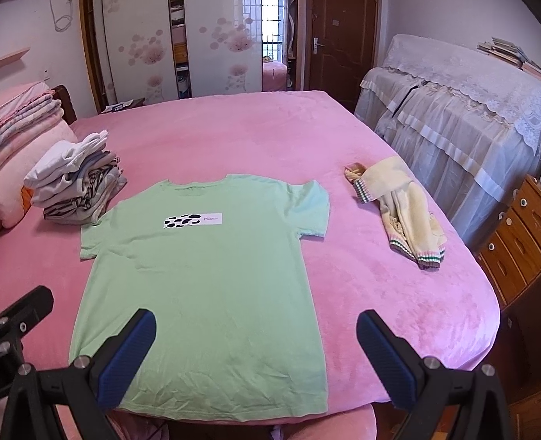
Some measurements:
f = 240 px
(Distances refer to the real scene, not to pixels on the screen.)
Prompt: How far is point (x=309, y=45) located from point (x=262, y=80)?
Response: 0.92 meters

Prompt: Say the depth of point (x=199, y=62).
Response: 1.81 meters

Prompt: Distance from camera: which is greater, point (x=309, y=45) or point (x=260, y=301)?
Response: point (x=309, y=45)

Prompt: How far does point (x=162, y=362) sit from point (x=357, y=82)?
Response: 3.30 meters

